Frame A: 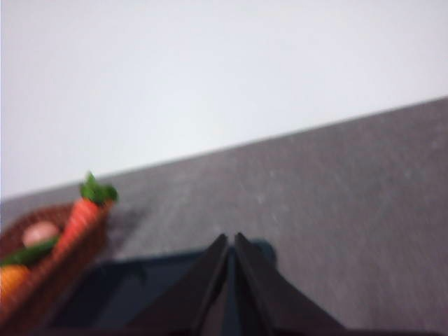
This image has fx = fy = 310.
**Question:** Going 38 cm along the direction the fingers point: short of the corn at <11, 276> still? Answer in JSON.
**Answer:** {"value": false}

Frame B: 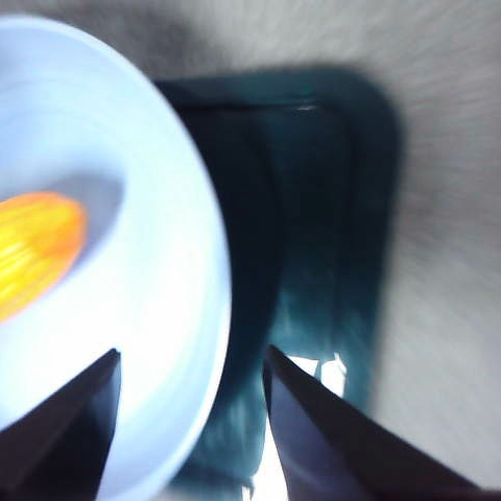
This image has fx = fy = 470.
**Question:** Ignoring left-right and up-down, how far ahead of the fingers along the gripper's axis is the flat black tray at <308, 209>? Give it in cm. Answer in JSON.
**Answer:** {"value_cm": 5.3}

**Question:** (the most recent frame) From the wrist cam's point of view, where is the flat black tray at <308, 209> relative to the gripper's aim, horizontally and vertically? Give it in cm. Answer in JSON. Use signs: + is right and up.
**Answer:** {"right_cm": 4.0, "up_cm": 2.6}

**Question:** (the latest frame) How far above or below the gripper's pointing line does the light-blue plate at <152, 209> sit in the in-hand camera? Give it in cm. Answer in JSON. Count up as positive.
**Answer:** {"up_cm": 2.0}

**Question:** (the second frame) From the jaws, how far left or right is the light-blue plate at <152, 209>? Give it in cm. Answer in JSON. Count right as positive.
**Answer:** {"right_cm": -1.6}

